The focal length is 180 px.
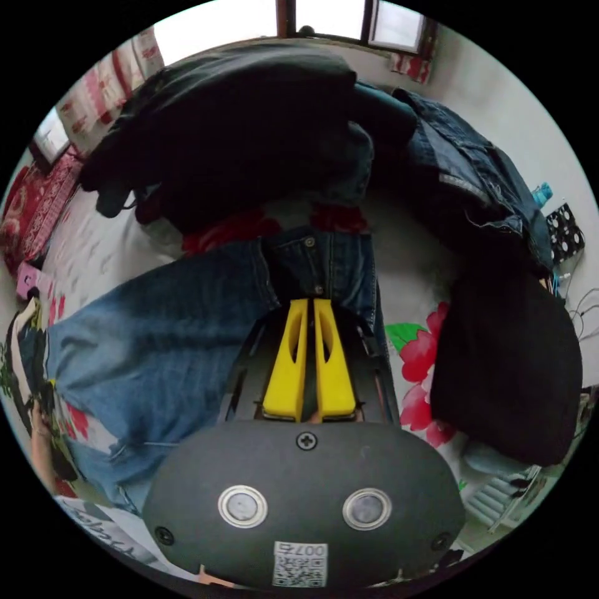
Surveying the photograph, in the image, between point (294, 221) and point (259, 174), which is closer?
point (259, 174)

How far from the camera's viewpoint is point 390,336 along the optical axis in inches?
7.08

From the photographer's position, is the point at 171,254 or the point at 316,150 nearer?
the point at 316,150

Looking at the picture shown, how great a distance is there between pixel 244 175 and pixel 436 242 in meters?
0.275

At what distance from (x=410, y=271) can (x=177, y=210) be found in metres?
0.311

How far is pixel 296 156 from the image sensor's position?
11.0 cm

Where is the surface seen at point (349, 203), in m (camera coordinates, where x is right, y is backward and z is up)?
(0.049, -0.156, 0.105)

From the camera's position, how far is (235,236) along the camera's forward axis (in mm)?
208

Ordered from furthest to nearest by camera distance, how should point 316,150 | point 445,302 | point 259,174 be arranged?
point 445,302
point 259,174
point 316,150

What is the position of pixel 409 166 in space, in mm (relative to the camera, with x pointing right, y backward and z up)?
(116, -129, 149)

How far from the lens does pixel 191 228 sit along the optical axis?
0.671ft

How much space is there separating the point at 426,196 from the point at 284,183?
0.539 ft

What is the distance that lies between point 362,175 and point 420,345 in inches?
7.51

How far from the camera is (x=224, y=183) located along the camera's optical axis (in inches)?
5.45

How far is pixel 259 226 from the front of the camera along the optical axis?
0.693 feet

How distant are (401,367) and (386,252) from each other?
14.2 cm

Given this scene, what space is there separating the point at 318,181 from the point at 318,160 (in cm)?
2.4

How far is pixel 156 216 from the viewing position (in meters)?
0.211

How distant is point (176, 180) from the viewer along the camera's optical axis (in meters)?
0.122

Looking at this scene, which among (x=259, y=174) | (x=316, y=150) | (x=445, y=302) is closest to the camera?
(x=316, y=150)

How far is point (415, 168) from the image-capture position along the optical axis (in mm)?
125

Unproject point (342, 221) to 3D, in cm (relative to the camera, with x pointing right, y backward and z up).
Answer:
(5.5, -21.4, 11.4)
